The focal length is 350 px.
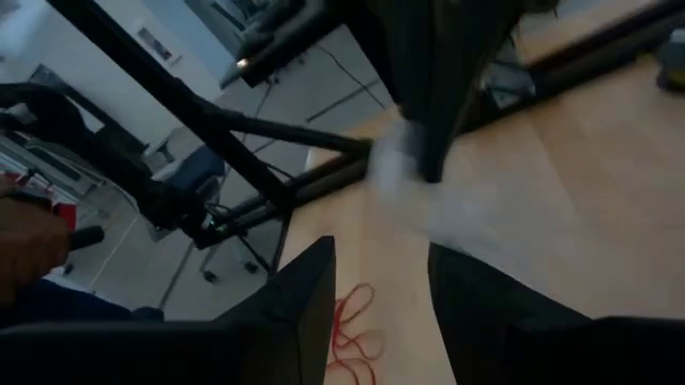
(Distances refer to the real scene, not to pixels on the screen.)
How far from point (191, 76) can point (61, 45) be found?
1.41 m

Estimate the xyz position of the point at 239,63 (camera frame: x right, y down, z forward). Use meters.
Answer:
(-0.269, -0.327, 0.871)

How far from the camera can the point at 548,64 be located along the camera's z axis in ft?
1.56

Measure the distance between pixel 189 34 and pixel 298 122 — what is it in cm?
272.1

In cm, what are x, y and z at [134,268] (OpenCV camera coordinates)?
(-177.9, 63.2, 290.0)

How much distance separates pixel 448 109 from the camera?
0.11 m

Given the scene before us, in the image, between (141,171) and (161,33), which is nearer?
(141,171)

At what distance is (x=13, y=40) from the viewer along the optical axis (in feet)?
13.49

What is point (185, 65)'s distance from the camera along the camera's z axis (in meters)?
4.70

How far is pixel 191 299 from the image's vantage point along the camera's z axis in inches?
80.05

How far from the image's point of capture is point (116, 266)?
3.21 m

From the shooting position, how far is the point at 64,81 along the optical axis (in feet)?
14.05

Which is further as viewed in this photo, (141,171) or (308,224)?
(141,171)

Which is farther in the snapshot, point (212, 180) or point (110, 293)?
point (110, 293)

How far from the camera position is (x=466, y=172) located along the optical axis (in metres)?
0.46

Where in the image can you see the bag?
(482, 219)

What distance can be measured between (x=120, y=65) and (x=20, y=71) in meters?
5.49

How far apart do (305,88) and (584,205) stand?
3.29 m
